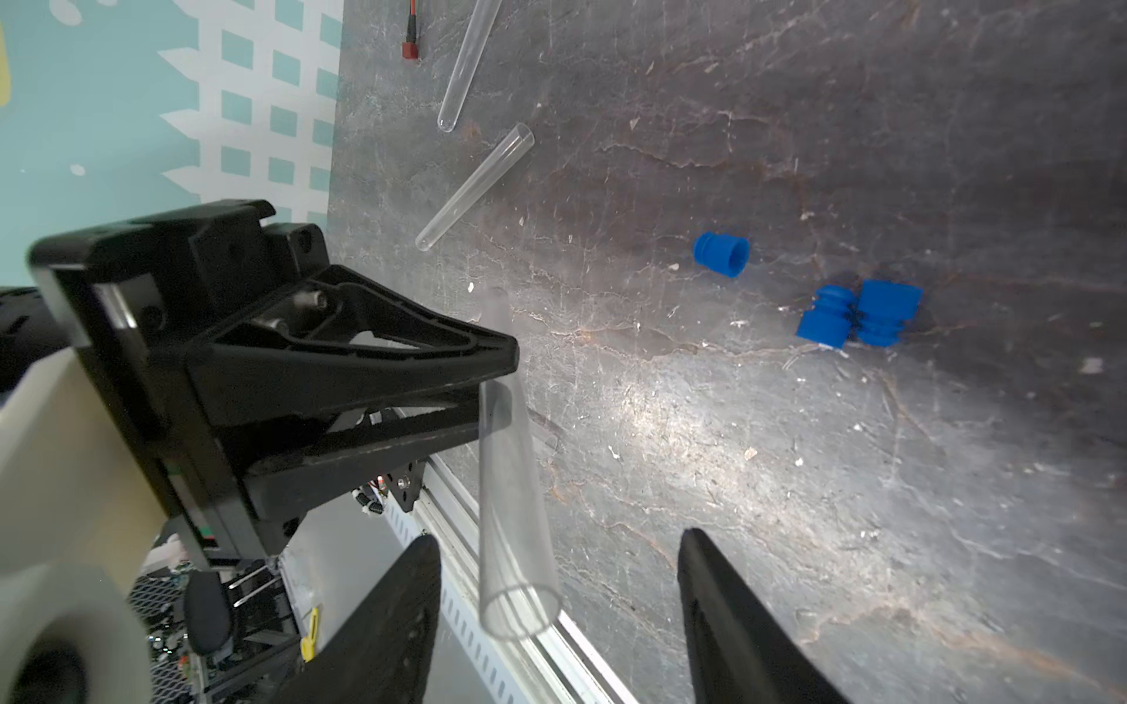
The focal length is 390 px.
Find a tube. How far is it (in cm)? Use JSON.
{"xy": [518, 140], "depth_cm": 25.8}
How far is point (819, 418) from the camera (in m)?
0.159
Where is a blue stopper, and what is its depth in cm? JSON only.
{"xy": [722, 253], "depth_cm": 16.8}
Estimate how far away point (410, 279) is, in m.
0.385
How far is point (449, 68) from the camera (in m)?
0.323
